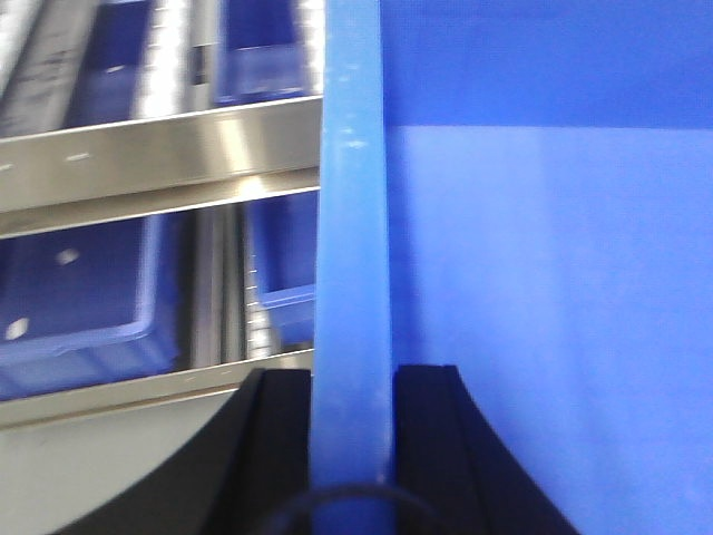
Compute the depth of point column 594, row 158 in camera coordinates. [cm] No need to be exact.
around 32 centimetres
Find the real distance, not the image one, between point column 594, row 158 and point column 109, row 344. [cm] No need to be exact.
around 69 centimetres
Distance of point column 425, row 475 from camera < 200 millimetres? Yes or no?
yes
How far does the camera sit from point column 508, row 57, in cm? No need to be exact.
around 28 centimetres
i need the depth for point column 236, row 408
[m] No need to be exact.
around 0.09 metres
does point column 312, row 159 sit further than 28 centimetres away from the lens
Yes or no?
yes
